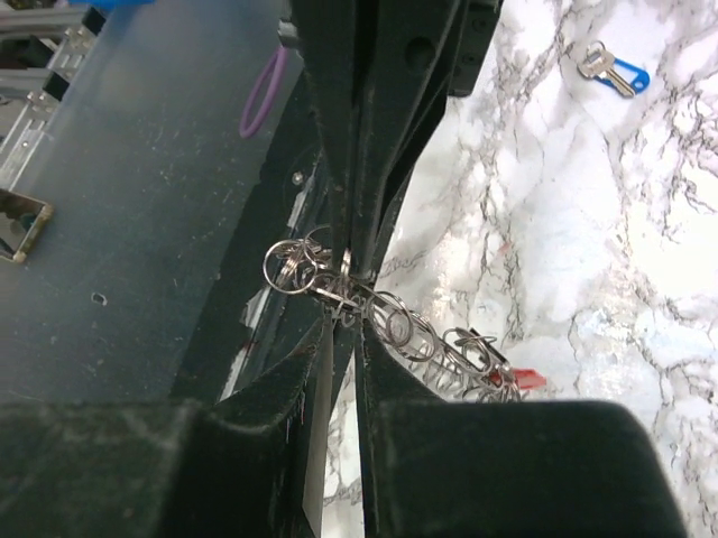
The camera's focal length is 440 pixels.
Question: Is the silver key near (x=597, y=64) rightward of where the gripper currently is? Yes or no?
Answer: Yes.

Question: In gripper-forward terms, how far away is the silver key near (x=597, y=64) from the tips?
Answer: 27.4 centimeters.

